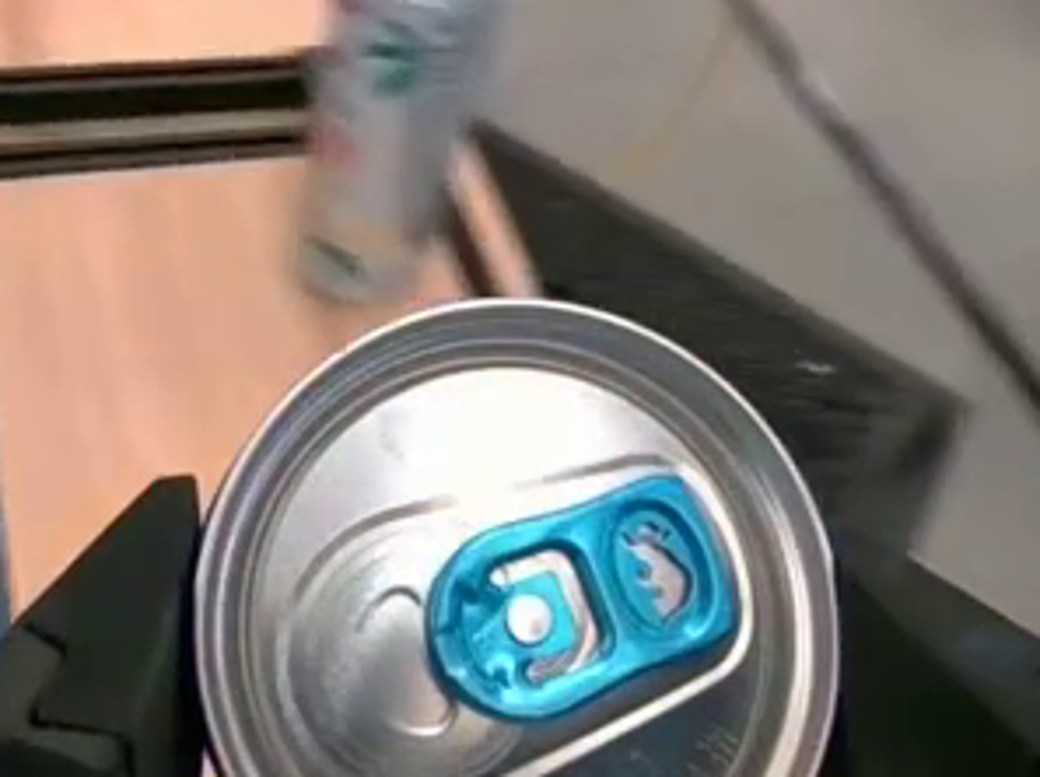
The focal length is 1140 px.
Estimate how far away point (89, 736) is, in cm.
6.4
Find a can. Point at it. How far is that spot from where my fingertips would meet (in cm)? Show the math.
Where the fingertips would meet: at (527, 566), depth ≈ 10.9 cm
Can: at (407, 57), depth ≈ 36.0 cm
Forward = object depth - fingertip depth = 36.0 - 10.9 = 25.1 cm
Right of the fingertips ≈ -1.4 cm
Down from the fingertips ≈ -11.9 cm
Distance = sqrt(forward^2 + right^2 + down^2) = sqrt(25.1^2 + (-1.4)^2 + (-11.9)^2) = 27.8 cm
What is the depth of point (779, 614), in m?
0.09
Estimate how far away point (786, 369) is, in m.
0.94
